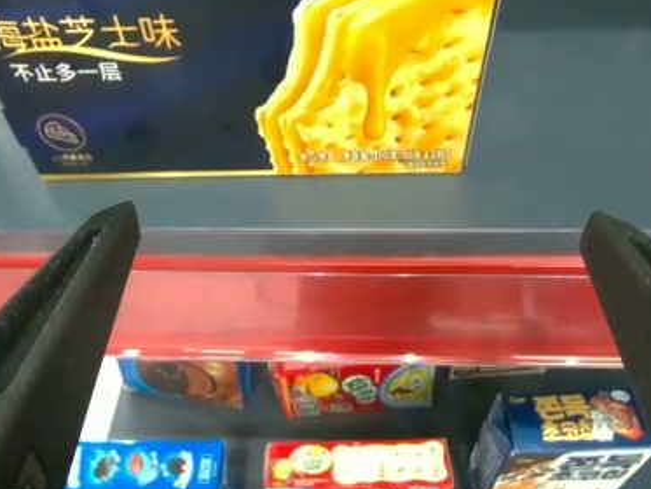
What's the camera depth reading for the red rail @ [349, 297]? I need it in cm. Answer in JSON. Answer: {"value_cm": 20.3}
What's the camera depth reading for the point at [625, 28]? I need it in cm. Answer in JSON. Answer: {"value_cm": 27.3}
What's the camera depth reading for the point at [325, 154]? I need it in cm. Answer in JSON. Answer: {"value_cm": 20.7}
